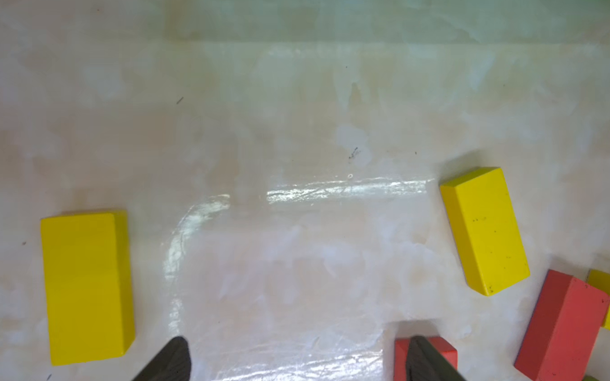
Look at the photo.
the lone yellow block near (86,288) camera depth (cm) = 13.3
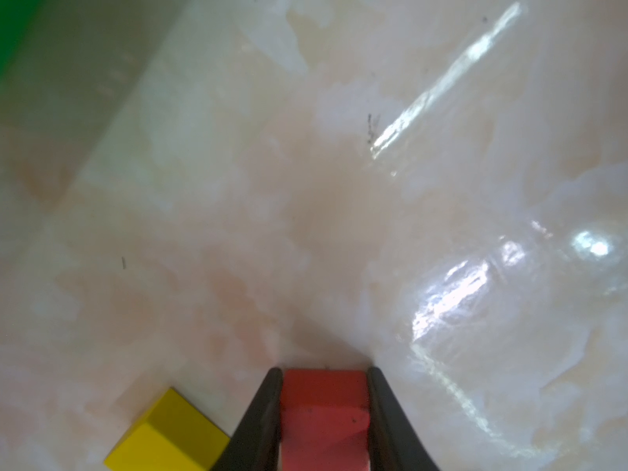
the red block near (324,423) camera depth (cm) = 8.6
